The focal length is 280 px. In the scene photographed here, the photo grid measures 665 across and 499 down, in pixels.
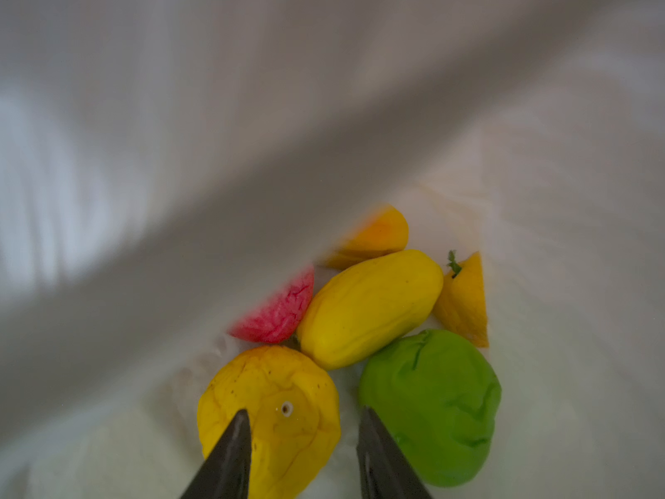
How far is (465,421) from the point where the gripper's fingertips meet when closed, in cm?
9.7

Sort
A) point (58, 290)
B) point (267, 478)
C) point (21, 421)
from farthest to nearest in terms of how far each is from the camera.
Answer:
point (58, 290), point (21, 421), point (267, 478)

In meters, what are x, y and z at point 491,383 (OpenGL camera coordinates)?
(0.087, -0.070, -0.161)

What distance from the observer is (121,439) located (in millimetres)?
138

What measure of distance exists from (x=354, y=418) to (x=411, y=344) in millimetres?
60

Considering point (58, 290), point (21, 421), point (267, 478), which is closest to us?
point (267, 478)

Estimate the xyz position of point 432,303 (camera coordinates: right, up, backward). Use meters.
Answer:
(0.064, -0.034, -0.191)

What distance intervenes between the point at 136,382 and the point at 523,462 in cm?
26.1

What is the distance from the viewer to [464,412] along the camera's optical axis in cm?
14.5

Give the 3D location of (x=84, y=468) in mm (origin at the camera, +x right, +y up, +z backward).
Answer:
(-130, -107, -128)

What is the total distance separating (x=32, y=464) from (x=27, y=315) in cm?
7.7

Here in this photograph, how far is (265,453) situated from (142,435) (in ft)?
0.29

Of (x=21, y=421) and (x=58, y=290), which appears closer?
(x=21, y=421)

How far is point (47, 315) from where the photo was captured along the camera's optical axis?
15.1cm

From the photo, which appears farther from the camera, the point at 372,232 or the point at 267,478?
the point at 372,232

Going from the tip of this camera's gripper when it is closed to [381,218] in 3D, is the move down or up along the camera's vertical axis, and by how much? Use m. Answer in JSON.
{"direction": "up", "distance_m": 0.076}

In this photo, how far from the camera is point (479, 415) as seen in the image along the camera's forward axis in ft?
0.48

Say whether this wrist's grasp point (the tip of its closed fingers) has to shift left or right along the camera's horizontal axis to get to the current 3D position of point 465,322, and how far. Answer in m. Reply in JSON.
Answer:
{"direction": "right", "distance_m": 0.103}

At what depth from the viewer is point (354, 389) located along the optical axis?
0.613 feet

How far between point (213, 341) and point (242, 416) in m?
0.10

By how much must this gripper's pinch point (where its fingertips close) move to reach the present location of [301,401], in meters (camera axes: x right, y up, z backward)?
(-0.004, -0.010, -0.032)

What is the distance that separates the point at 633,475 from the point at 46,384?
39.5 cm

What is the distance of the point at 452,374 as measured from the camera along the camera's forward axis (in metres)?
0.15

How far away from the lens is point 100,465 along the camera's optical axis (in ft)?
0.43

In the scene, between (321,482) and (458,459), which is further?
(321,482)

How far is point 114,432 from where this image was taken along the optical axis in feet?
0.45

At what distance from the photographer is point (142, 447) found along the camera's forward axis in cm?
13.9
